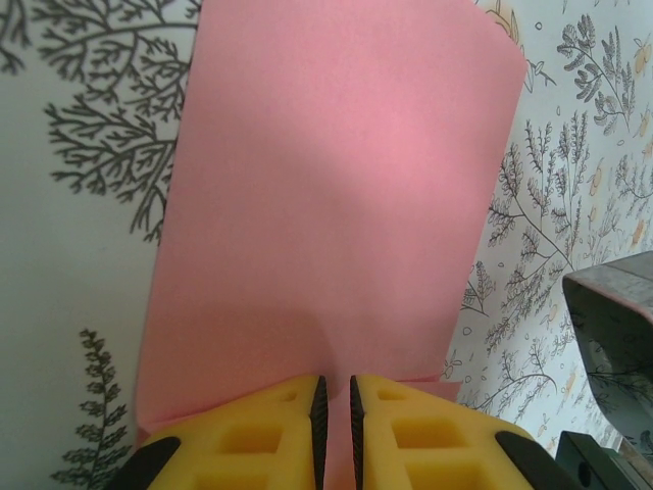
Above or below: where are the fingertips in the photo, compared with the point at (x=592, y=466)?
The fingertips appear above the point at (x=592, y=466) in the photo.

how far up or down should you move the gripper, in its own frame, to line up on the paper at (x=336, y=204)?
You'd move 1.7 inches up.

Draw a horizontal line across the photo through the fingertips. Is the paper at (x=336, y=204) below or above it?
The paper at (x=336, y=204) appears above the fingertips in the photo.

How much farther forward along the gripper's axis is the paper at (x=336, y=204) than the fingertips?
1 centimetre in the pointing direction.

